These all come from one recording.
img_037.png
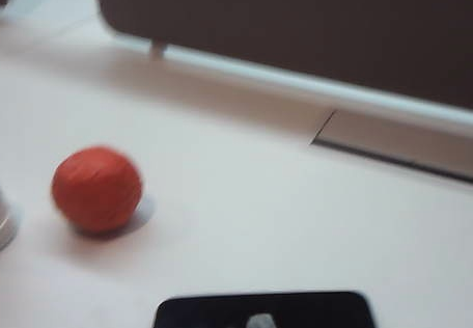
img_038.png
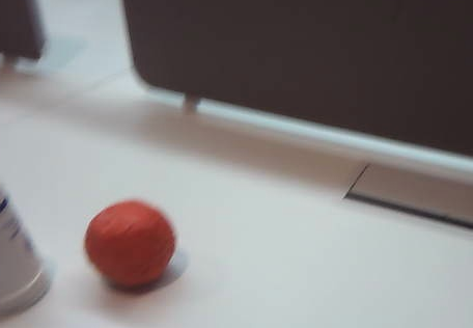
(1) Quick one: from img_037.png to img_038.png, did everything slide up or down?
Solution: Down
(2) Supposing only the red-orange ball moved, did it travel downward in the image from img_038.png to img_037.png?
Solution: No
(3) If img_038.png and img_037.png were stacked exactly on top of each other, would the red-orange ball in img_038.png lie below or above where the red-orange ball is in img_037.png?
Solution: Below
